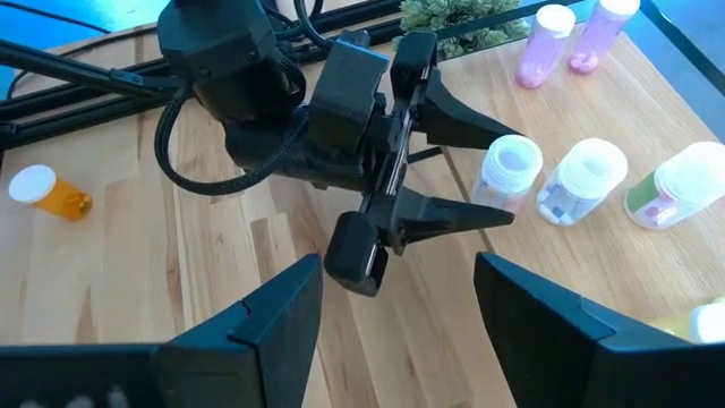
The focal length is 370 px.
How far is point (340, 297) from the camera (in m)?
0.391
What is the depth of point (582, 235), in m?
0.253
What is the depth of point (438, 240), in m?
0.408
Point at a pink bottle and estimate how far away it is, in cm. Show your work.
Position in the image: (582, 64)
Edge pixels: (587, 23), (613, 41)
Size in the image = sqrt((613 - 587)**2 + (41 - 23)**2) = 32 px
True size ~ 2.5 cm
Depth = focal length * true size / size in the image = 370 * 2.5 / 32 = 28.9 cm
